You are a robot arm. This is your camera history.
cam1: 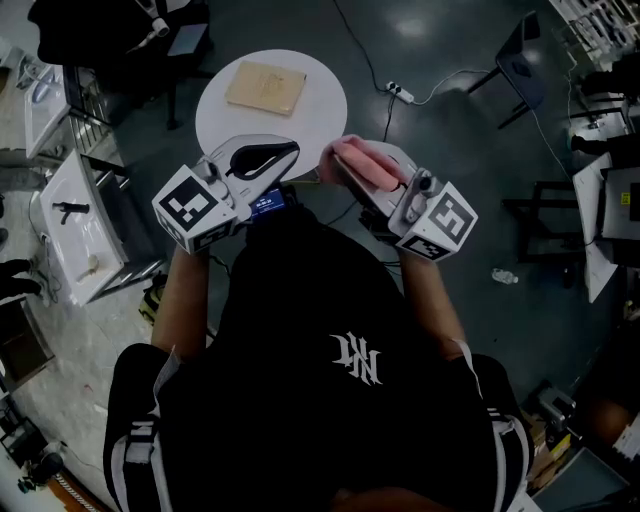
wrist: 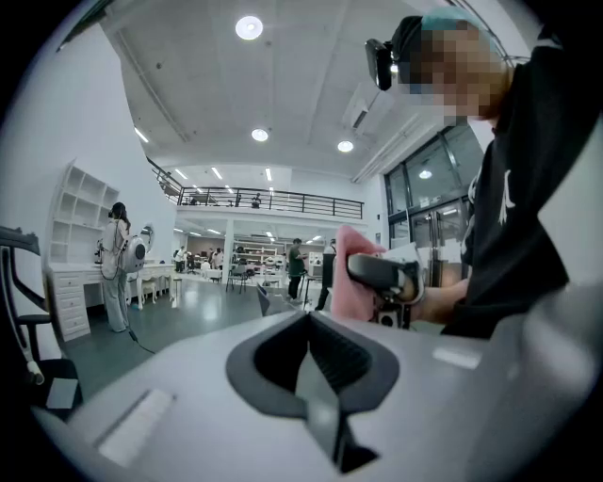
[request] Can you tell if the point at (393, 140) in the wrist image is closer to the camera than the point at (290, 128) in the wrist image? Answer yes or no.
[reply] yes
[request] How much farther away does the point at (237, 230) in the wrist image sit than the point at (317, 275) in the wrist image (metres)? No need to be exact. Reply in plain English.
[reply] Around 2.8 m deeper.
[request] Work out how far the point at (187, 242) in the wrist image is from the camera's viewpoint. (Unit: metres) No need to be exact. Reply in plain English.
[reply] Roughly 6.3 m.
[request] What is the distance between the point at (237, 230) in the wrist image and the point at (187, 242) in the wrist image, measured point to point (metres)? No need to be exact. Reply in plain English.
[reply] Straight line: 3.4 m.
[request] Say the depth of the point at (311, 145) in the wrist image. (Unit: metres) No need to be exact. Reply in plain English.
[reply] It's roughly 5.4 m from the lens.
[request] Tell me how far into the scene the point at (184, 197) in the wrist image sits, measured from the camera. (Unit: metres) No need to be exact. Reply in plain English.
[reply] About 5.1 m.
